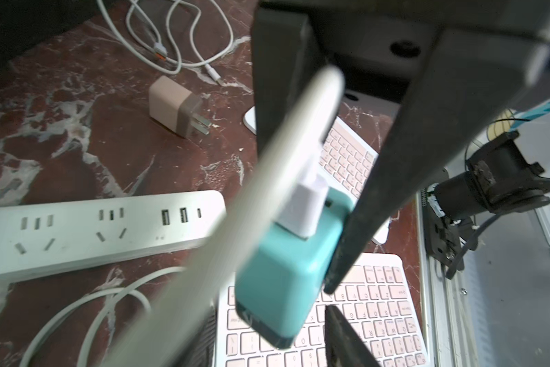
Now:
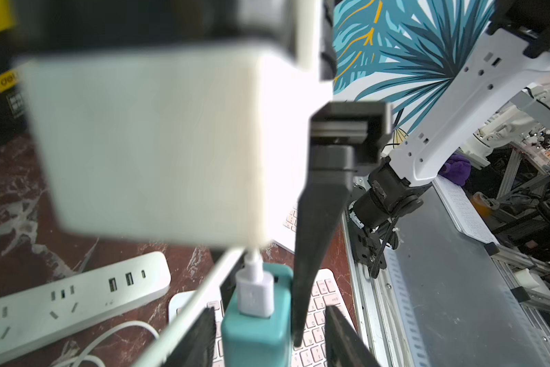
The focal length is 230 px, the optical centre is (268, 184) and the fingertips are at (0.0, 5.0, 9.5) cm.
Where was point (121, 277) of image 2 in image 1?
[175, 211]
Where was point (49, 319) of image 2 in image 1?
[96, 240]
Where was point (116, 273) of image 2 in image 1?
[170, 205]
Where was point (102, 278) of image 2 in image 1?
[155, 207]
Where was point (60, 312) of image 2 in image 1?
[107, 235]
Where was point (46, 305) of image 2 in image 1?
[93, 224]
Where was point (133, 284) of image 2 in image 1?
[187, 222]
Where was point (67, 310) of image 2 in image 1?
[115, 235]
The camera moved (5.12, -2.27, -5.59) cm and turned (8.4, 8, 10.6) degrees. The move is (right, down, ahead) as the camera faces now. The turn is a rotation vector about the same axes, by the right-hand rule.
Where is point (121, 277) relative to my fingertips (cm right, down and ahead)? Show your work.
Same point in image 1: (175, 211)
Lens distortion: small
Without the rotation = (175, 211) rotated by (-8.4, -8, -10.6) degrees = (142, 271)
Disparity in x = 142 - 121 = 21 px
Pixels from centre = 142 - 268 = -126 px
Depth = (focal length * move right - pixels from centre * move ahead) / disparity = (230 * 5.12 - (-126) * (-5.59)) / 21 = (1177.6 - 704.34) / 21 = 473.26 / 21 = 22.5 cm
Right of the camera: about -14.4 cm
Down from the camera: about 8.4 cm
Offset = (right, down, depth) - fingertips = (-14.4, 8.4, 22.5) - (0.0, 5.0, 9.5) = (-14.4, 3.4, 13.0) cm
Between the fingers? no
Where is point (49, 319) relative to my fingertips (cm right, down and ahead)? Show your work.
Same point in image 1: (96, 240)
Lens distortion: small
Without the rotation = (96, 240) rotated by (-8.4, -8, -10.6) degrees = (46, 328)
Disparity in y = 328 - 319 = 9 px, too small to triangulate
Depth by eye: about 19.1 cm
Right of the camera: about -18.2 cm
Down from the camera: about 10.5 cm
Offset = (right, down, depth) - fingertips = (-18.2, 10.5, 19.1) - (0.0, 5.0, 9.5) = (-18.2, 5.5, 9.6) cm
Between the fingers? no
